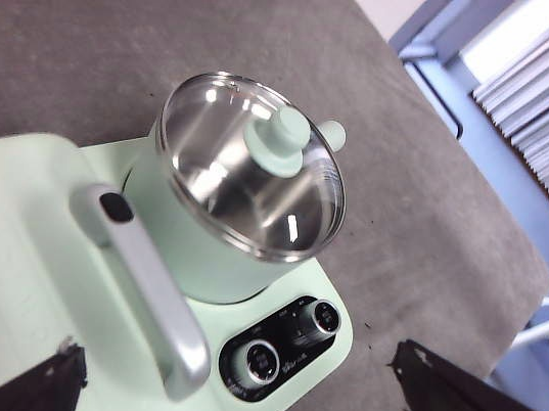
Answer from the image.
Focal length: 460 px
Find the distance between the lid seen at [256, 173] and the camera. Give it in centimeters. Measured from the camera, the lid seen at [256, 173] is 34.0 cm away.
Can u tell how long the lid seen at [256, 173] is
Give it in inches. From one end to the other, the lid seen at [256, 173] is roughly 6.0 in.
